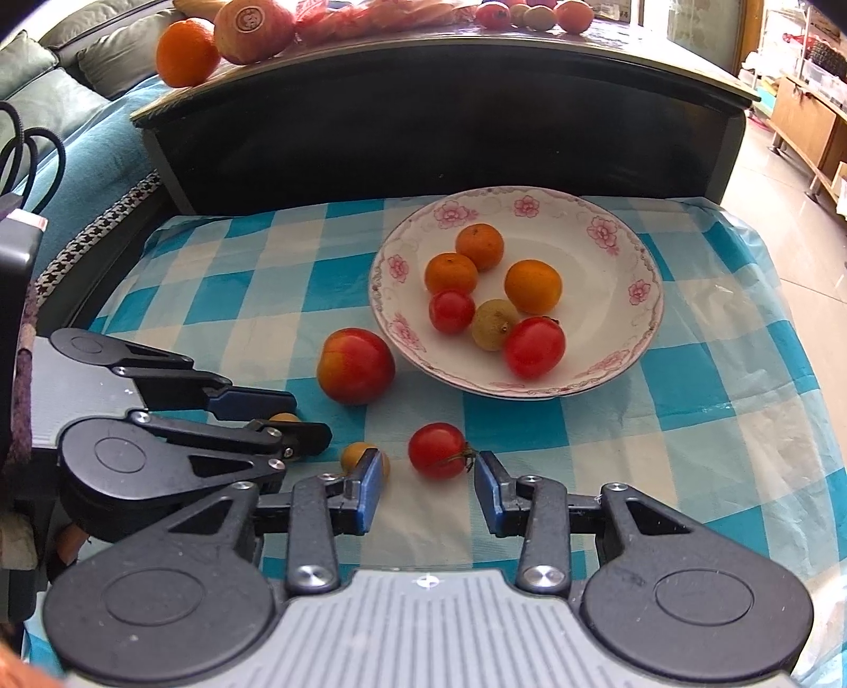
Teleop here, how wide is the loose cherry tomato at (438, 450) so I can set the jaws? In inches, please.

around 1.1 in

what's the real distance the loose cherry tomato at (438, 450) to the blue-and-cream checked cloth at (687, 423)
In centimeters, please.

around 14.0 cm

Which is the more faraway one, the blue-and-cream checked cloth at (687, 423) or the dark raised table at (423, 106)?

the dark raised table

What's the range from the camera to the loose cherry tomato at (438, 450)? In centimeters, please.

around 18.1 cm

